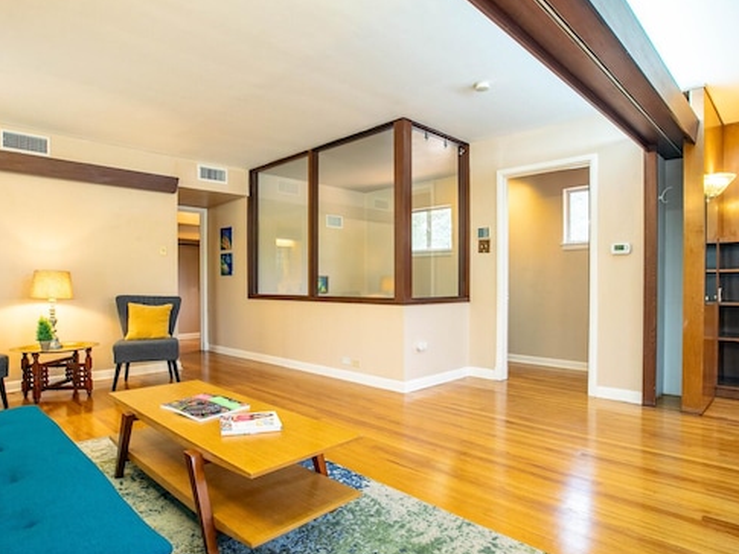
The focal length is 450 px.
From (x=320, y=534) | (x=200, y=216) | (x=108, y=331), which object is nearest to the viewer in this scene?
(x=320, y=534)

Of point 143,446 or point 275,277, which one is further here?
point 275,277

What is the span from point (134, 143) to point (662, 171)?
5481mm

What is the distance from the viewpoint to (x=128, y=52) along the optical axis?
3.09 meters

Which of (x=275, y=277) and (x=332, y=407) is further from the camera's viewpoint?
(x=275, y=277)

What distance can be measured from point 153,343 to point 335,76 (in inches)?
123

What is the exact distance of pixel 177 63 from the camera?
3255 millimetres

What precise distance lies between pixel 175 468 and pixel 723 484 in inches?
111

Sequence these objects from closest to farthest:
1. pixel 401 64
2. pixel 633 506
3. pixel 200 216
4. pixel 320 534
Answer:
pixel 320 534 < pixel 633 506 < pixel 401 64 < pixel 200 216

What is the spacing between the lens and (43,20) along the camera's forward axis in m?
2.71

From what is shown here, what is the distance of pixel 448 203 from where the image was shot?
5262mm

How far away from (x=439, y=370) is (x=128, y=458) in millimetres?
3280

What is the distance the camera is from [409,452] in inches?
112

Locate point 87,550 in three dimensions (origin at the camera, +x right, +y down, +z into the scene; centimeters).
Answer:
(-71, 69, 110)

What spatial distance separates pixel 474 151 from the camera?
530cm

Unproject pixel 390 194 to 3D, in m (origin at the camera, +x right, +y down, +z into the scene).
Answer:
(0.22, -0.87, 4.83)

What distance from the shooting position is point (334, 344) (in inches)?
204

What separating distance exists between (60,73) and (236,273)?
3.68 metres

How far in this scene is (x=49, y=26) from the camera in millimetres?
2769

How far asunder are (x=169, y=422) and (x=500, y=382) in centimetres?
371

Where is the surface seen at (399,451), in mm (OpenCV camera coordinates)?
(190, 1115, 2878)

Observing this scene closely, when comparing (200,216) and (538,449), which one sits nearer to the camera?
(538,449)

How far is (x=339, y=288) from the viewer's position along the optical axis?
532 cm
